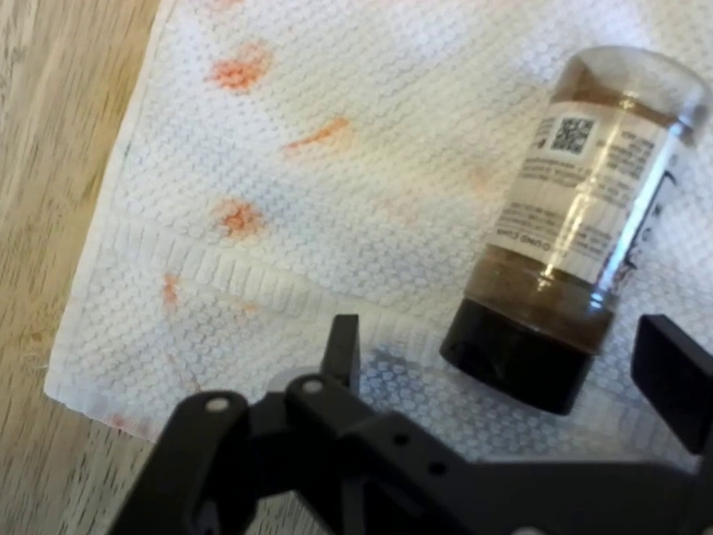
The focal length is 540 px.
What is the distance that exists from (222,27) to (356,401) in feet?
0.500

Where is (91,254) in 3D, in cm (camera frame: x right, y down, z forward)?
(-9.8, -0.5, 21.0)

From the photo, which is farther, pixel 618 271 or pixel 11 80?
pixel 11 80

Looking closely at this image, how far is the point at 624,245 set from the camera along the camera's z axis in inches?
5.64

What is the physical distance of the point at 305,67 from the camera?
0.645ft

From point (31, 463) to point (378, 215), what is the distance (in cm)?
16.3

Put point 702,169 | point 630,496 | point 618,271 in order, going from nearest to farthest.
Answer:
point 630,496 < point 618,271 < point 702,169

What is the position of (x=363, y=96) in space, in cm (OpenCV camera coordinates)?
(0.3, -6.1, 19.4)

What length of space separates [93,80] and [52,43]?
21mm

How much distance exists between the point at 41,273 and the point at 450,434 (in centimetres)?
16.4

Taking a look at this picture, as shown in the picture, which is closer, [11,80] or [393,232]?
[393,232]

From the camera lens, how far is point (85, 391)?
0.209m

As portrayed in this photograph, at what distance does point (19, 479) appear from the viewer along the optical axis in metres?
0.218

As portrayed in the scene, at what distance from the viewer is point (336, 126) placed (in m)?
0.195

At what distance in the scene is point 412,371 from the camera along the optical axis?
0.192 meters

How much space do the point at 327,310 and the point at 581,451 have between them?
0.102m

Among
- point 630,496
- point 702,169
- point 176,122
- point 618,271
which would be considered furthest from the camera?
point 176,122

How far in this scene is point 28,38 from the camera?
21.3 cm

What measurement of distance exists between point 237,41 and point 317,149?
4.9 centimetres

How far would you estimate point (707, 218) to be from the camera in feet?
0.585

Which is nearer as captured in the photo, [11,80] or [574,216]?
[574,216]

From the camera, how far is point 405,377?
0.193 meters

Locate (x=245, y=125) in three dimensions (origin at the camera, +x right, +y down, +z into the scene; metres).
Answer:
(-0.039, -0.051, 0.199)
